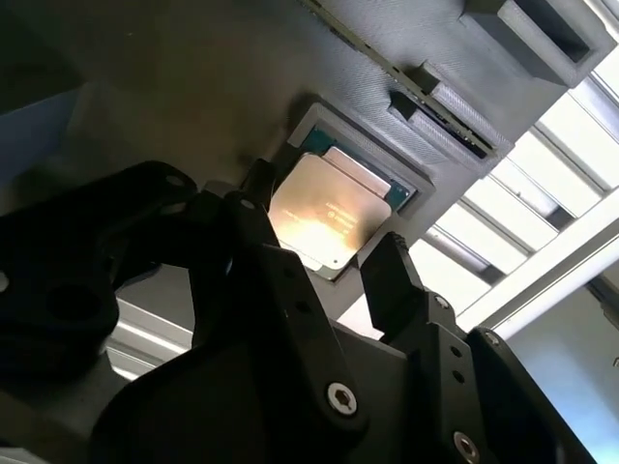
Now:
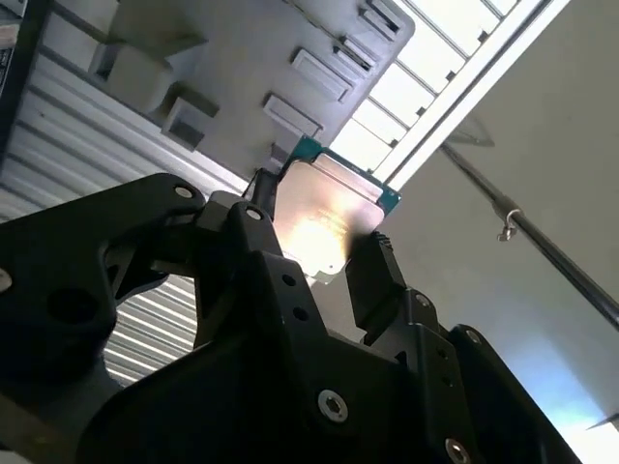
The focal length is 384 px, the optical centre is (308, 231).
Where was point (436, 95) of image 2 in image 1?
[599, 192]
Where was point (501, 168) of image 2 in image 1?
hidden
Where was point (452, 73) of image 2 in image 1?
out of view
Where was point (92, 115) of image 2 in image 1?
out of view
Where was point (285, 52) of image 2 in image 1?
[274, 109]
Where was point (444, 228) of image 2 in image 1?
hidden
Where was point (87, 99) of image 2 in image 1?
out of view
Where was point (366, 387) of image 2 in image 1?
on the gripper
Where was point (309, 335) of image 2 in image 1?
on the gripper
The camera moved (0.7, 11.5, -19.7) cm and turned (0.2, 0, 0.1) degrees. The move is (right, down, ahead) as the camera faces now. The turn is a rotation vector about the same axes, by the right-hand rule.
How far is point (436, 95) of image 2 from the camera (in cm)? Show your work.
Match in image 1: (599, 192)
Lens distortion: small
Corrected for the turn = (599, 192) rotated by (-0.2, 0, -0.1) degrees = (599, 193)
Shift in x = 599 - 436 = 163 px
Pixels from centre = 599 - 308 = 291 px
Depth = (focal length · move right - pixels from centre · move ahead) / shift = (384 · 0.7 - 291 · (-19.7)) / 163 = (268.8 - (-5732.7)) / 163 = 6001.5 / 163 = 36.8 cm
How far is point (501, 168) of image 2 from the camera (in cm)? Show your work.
Match in image 1: hidden, so can't triangulate
Depth by eye ≈ 129.9 cm
